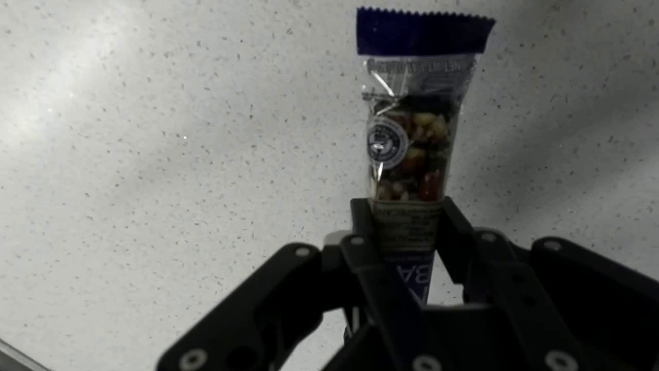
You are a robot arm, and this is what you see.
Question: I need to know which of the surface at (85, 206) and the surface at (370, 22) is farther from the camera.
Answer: surface at (85, 206)

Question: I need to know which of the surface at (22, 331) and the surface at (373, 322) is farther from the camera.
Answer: surface at (22, 331)

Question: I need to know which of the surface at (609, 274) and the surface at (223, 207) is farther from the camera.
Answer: surface at (223, 207)

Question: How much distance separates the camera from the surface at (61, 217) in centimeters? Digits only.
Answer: 28.0

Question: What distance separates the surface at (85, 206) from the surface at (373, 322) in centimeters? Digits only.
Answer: 26.9

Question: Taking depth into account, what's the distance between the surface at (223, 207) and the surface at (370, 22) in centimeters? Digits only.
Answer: 19.0

